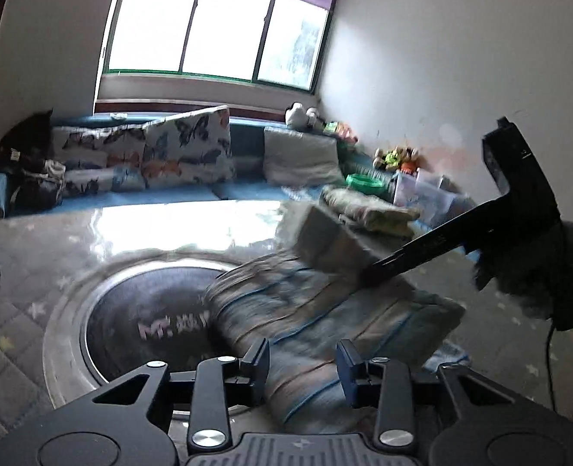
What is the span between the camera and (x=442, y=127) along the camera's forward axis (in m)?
1.94

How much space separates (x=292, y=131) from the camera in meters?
2.25

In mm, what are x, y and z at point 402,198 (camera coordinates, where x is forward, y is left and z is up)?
(1957, -741, 232)

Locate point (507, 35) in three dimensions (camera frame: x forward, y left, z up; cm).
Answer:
(137.6, -135.0, 131.3)

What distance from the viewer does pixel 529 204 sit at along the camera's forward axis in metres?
0.19

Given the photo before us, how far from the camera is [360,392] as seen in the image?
9.8 cm

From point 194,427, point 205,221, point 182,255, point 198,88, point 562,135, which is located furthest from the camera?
point 198,88

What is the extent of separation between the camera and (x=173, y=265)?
1.372ft

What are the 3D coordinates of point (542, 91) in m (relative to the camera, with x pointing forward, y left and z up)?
(1.270, -1.442, 0.879)

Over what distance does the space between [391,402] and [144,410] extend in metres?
0.06

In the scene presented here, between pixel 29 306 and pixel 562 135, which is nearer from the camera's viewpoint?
pixel 29 306

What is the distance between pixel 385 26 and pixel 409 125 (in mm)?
970

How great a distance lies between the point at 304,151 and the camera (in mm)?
2231

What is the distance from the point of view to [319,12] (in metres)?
2.74

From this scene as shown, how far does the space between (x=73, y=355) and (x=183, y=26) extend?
9.551 feet

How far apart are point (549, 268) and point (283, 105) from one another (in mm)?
3013

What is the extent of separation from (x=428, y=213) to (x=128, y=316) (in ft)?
6.02

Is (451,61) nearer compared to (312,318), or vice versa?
(312,318)

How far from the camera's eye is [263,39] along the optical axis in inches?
104.56

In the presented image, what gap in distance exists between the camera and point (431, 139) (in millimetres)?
2019

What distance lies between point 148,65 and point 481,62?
2.55 metres

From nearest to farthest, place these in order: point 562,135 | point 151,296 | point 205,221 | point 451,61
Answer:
point 151,296 → point 205,221 → point 562,135 → point 451,61

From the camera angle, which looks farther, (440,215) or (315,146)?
(315,146)
